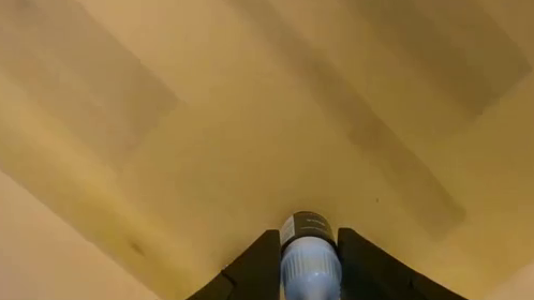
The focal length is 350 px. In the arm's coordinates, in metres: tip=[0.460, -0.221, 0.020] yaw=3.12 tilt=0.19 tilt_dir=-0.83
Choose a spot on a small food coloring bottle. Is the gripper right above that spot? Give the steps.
Small food coloring bottle: at (309, 257)
Where the gripper would land: (312, 247)
Error right in the image ≈ 0.000 m
Error up in the image ≈ 0.005 m, ignoring height (the point only appears below the landing spot because of the viewpoint)
Image right, in the arm's axes = (cos(yaw), sin(yaw)) = (cos(3.12), sin(3.12)) = (-1.000, 0.022)
Image up, in the arm's axes = (-sin(yaw), cos(yaw)) = (-0.022, -1.000)
Move = error right · image right + error up · image up = 0.000 · (-1.000, 0.022) + 0.005 · (-0.022, -1.000) = (0.000, -0.005) m
New position = tip + move = (0.460, -0.221) + (0.000, -0.005) = (0.460, -0.226) m
Length of the move = √(0.000² + (-0.005)²) = 0.005 m
Lined up (within 0.02 m)? 0.005 < 0.02, so yes
